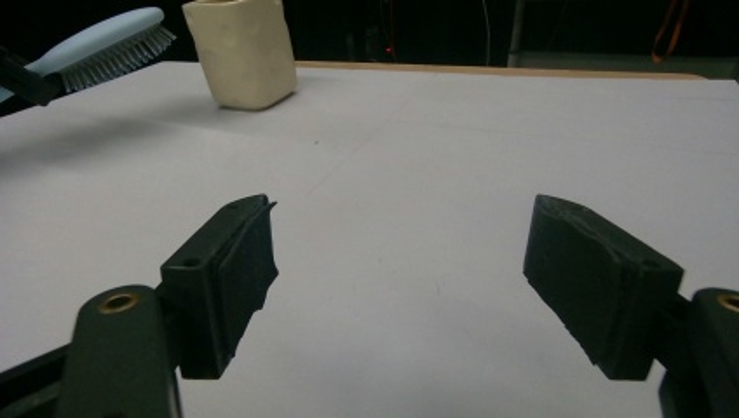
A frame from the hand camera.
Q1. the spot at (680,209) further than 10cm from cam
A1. Yes.

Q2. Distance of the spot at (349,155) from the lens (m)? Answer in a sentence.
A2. Along the camera's viewing axis, the spot at (349,155) is 0.307m out.

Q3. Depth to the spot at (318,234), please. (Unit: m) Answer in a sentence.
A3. In this image, the depth of the spot at (318,234) is roughly 0.228m.

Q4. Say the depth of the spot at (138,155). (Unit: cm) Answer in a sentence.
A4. Looking through the camera, the spot at (138,155) is about 35.2cm away.

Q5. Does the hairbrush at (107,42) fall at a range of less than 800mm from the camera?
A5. Yes.

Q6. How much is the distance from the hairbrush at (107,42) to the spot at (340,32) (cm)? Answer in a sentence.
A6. The distance from the hairbrush at (107,42) to the spot at (340,32) is 168.0cm.

